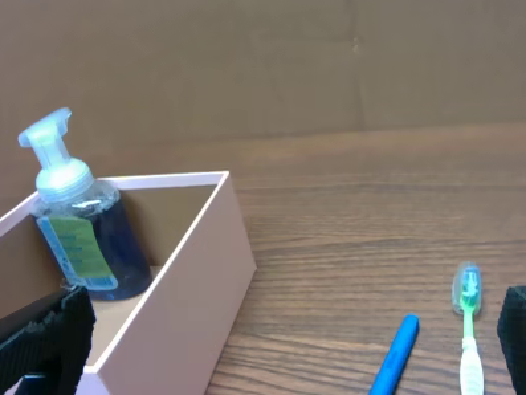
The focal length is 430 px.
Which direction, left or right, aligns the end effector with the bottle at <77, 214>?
left

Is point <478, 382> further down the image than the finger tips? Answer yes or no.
yes

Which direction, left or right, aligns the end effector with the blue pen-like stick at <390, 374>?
right

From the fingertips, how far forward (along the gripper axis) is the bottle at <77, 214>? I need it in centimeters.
22.7 centimeters

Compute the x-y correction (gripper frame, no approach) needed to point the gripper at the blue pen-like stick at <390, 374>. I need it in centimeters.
right: 6.1 centimeters, down: 16.3 centimeters

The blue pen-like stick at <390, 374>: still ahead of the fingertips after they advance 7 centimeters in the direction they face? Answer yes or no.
yes

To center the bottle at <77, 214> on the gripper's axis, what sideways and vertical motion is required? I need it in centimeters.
left: 17.6 centimeters, down: 11.9 centimeters

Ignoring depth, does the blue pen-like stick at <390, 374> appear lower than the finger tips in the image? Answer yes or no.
yes

